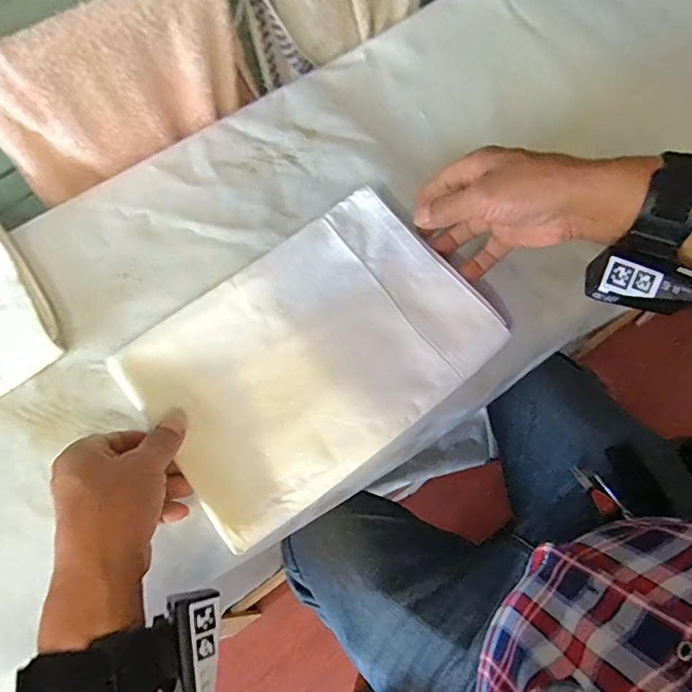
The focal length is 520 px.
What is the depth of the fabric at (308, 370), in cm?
44.4
